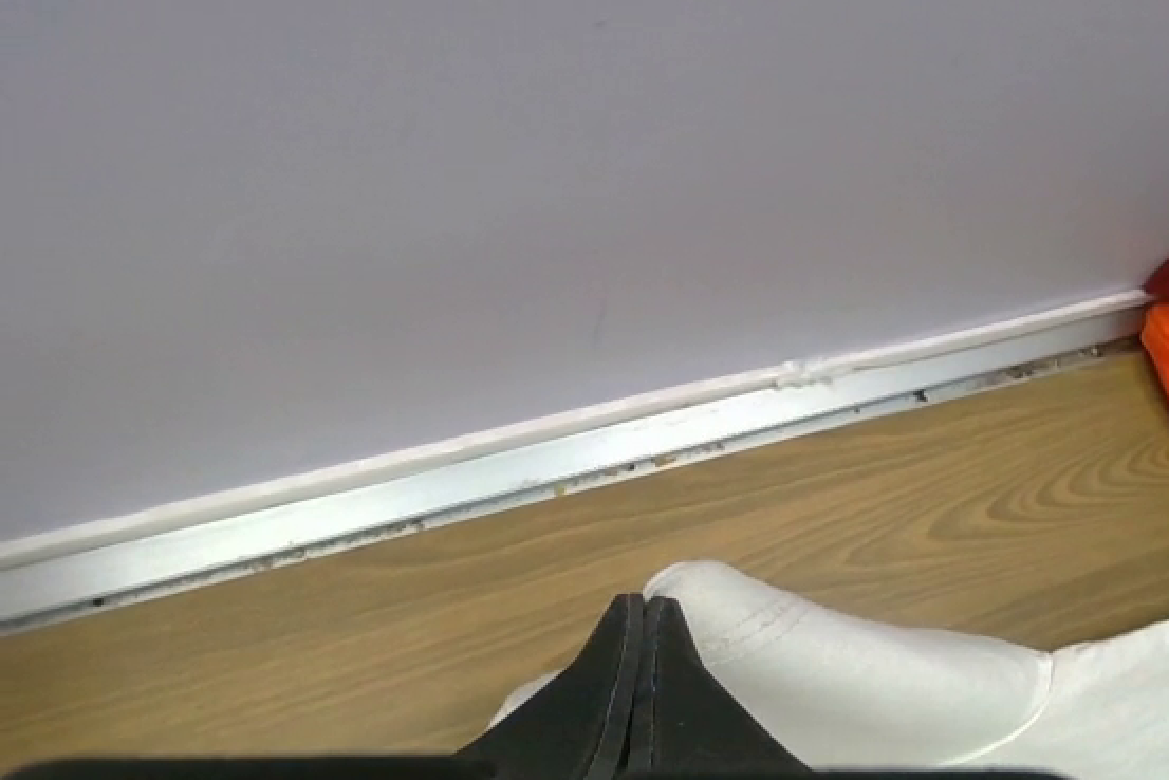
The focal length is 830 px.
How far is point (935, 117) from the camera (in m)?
0.28
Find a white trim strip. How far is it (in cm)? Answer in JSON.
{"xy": [119, 559], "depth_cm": 33.5}
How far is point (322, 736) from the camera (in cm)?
31.5
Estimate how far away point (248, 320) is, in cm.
25.6
